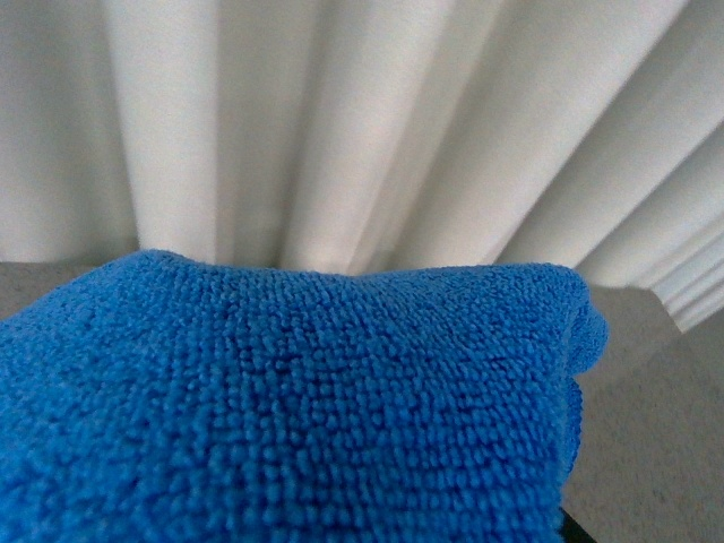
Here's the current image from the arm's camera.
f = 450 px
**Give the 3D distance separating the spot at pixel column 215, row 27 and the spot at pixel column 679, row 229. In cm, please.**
Approximately 53.7 cm

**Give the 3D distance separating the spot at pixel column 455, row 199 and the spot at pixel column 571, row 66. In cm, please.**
Approximately 16.1 cm

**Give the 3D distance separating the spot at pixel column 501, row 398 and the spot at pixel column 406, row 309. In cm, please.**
Approximately 2.2 cm

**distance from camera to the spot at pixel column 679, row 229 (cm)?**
Approximately 52.7 cm

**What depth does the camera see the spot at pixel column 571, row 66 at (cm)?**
Approximately 34.6 cm

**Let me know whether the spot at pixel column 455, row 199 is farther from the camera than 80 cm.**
No

